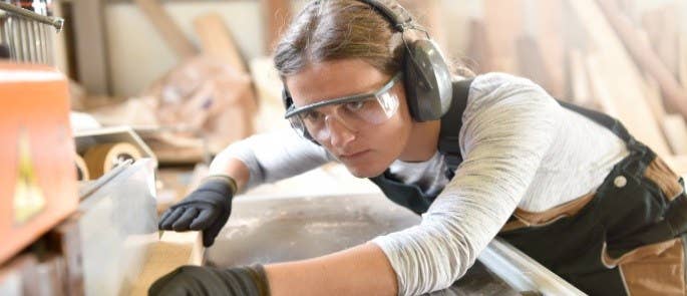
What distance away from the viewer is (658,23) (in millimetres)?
3684

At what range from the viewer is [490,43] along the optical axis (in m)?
3.95

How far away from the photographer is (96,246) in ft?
2.22

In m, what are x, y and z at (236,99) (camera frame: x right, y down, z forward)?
(-0.75, -0.34, 3.95)

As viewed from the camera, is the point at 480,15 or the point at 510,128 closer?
the point at 510,128

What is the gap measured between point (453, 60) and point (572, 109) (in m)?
0.33

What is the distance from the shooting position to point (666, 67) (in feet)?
12.0

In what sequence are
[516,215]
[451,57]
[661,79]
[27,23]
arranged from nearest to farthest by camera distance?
1. [27,23]
2. [516,215]
3. [451,57]
4. [661,79]

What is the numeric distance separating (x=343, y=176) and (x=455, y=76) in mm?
1831

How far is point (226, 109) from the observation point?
3943 millimetres

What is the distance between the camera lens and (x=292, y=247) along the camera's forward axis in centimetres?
122

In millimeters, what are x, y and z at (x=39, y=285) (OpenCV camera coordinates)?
(-288, 130, 537)

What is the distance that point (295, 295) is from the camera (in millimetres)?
788

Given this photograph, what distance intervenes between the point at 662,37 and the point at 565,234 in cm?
301

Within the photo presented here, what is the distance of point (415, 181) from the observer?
1.37 meters

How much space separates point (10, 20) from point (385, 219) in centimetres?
92

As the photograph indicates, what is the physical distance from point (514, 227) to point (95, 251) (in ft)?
2.90

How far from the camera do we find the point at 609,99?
362cm

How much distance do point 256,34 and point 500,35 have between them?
5.98 ft

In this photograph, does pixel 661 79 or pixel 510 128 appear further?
pixel 661 79

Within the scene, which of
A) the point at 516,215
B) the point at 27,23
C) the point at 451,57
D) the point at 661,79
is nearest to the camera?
the point at 27,23

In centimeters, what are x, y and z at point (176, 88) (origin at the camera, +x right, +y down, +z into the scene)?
(-120, -42, 406)

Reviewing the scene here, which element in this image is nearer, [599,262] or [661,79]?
[599,262]
